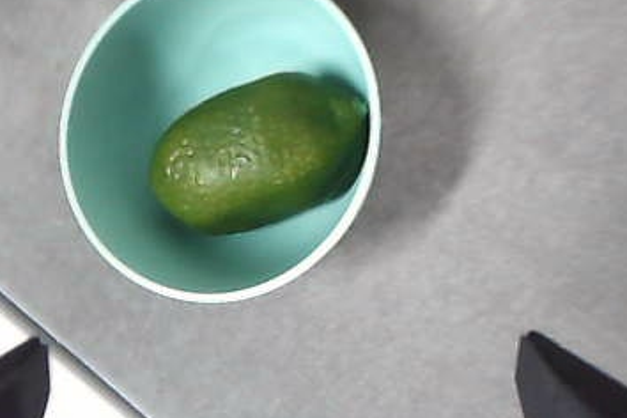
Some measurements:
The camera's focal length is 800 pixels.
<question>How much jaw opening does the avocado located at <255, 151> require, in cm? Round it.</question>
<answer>About 5 centimeters</answer>
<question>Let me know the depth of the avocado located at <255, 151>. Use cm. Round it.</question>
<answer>About 27 centimeters</answer>
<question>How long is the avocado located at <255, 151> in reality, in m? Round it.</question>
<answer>About 0.08 meters</answer>
